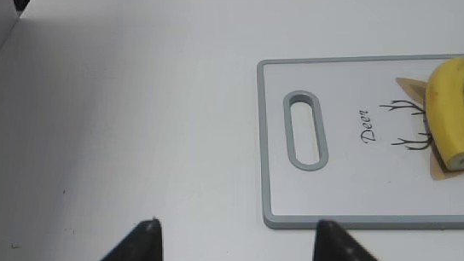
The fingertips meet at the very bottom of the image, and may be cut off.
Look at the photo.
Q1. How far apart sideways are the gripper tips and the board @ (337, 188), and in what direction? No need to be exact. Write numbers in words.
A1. right: four inches

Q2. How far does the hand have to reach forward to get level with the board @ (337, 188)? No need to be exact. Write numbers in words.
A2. ten inches

